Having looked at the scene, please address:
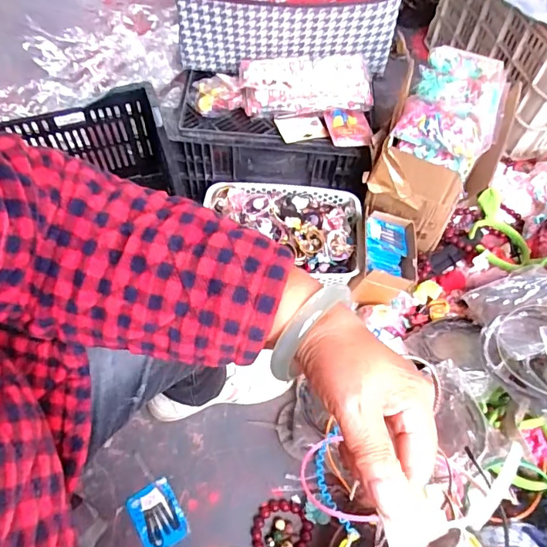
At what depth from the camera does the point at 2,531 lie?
22.3 centimetres

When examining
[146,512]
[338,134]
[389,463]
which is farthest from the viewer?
[338,134]

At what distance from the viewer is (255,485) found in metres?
0.75

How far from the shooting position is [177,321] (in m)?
0.30

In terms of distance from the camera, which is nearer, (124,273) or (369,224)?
(124,273)

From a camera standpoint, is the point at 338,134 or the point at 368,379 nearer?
the point at 368,379

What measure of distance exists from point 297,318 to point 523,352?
23.75 inches

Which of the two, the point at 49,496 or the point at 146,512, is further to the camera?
the point at 146,512

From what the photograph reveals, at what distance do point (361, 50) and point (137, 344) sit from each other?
757mm

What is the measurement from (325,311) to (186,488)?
1.878 feet

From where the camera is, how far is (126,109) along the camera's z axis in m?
0.86

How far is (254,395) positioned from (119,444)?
22.5cm

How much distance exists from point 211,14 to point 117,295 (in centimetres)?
67.6

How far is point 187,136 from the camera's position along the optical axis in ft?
2.80

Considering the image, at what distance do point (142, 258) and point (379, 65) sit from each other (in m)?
0.78

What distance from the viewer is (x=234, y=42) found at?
2.793 ft

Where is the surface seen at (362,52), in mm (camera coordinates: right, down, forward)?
(170, -421, 863)

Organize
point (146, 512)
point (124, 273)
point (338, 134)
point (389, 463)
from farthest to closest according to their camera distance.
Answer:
point (338, 134) > point (146, 512) > point (124, 273) > point (389, 463)

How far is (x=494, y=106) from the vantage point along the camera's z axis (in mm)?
757

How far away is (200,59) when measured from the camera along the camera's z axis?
907mm

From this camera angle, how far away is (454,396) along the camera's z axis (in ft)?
2.40

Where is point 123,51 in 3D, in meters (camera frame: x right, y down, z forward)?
(-0.364, -0.542, 1.110)

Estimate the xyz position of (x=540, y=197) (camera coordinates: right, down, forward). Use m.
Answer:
(0.552, -0.160, 0.956)
